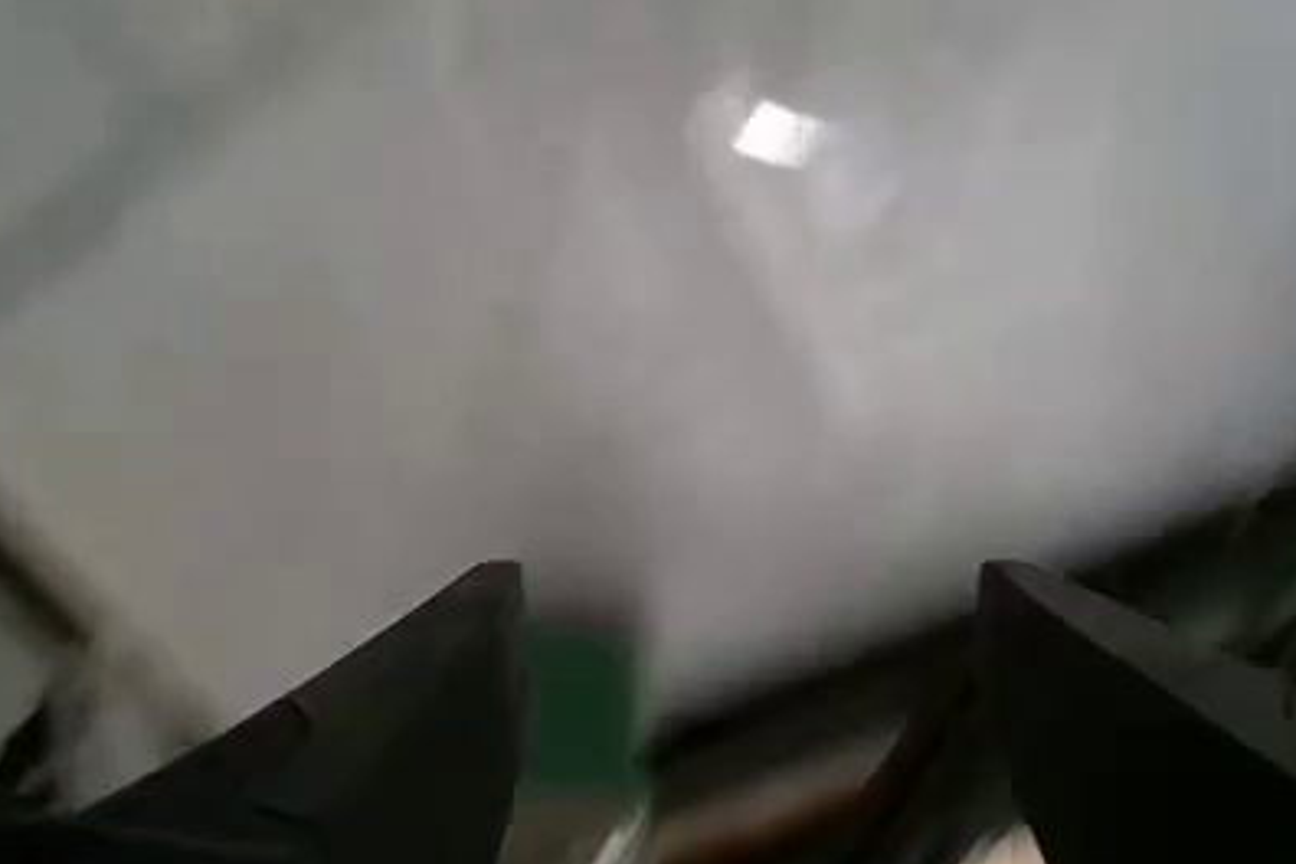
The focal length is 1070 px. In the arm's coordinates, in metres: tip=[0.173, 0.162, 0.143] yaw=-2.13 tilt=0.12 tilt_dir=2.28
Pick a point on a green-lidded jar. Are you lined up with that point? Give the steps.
Green-lidded jar: at (574, 731)
Going straight down, the gripper lands at: (737, 203)
Gap right in the picture ≈ -0.035 m
Gap up in the picture ≈ -0.108 m
Picture right, in the arm's axes = (cos(yaw), sin(yaw)) = (cos(-2.13), sin(-2.13)) = (-0.531, -0.848)
Picture up, in the arm's axes = (-sin(yaw), cos(yaw)) = (0.848, -0.531)
Move = gap right × picture right + gap up × picture up = -0.035 × (-0.531, -0.848) + (-0.108) × (0.848, -0.531) = (-0.073, 0.087) m
Goal = tip + move = (0.173, 0.162) + (-0.073, 0.087) = (0.100, 0.249) m
Length of the move = √((-0.073)² + 0.087²) = 0.114 m
Lined up (within 0.02 m)? 0.114 ≥ 0.02, so no
